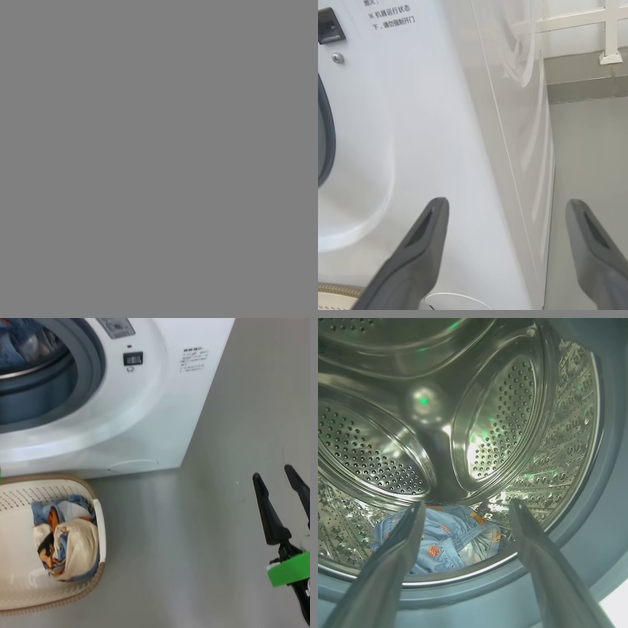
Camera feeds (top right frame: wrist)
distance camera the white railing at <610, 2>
about 79.1 centimetres
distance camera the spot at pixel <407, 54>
about 18.9 centimetres
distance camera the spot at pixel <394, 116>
about 22.3 centimetres
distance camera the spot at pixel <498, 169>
about 24.8 centimetres
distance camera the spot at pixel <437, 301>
about 40.7 centimetres
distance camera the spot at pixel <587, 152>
about 71.0 centimetres
